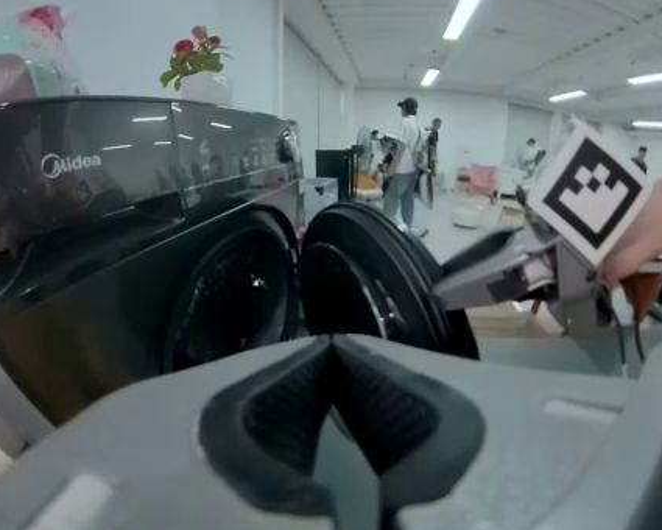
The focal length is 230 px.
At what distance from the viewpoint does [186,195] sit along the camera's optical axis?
0.695 feet

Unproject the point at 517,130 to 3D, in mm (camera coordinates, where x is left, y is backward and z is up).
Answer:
(-4227, -3877, 2789)

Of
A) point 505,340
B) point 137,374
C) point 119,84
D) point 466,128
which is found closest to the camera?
point 137,374

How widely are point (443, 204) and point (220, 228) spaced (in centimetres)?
434.3

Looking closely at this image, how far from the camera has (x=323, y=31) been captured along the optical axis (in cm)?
205.0

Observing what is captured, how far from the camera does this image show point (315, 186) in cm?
155.7

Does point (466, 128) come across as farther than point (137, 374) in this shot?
Yes

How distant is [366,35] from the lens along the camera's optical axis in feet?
7.68

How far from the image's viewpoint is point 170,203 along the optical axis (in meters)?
0.20

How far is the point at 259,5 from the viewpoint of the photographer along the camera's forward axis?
3.326ft

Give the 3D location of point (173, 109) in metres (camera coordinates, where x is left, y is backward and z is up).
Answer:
(0.155, -0.169, 0.146)

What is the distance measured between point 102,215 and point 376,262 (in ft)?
0.82

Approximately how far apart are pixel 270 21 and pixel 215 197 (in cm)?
205.3

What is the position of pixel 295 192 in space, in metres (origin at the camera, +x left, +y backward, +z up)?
(0.080, -0.499, 0.160)

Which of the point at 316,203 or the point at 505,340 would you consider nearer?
the point at 505,340

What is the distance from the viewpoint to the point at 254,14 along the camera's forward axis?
101.5 centimetres

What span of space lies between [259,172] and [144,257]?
0.714 feet

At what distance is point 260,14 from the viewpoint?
1.07m

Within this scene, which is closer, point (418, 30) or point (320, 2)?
point (320, 2)

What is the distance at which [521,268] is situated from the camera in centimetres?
14.8

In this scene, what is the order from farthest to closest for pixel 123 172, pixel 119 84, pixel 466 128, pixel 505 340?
pixel 466 128
pixel 505 340
pixel 119 84
pixel 123 172

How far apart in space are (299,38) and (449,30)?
5.743 feet

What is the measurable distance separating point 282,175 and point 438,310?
355 millimetres
